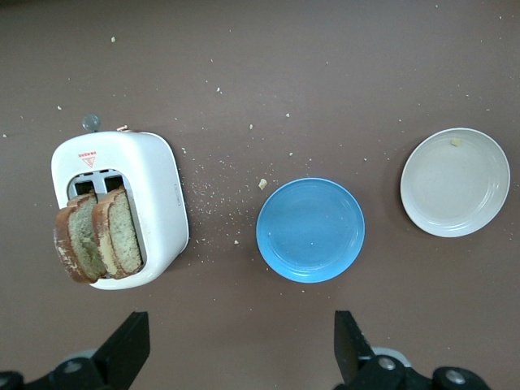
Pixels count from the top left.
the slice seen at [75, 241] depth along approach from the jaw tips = 21 cm
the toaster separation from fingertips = 34 cm
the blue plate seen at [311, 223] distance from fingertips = 44 cm
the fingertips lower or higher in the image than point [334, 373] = higher
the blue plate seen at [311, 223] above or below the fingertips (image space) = above
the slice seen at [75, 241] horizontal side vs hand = left
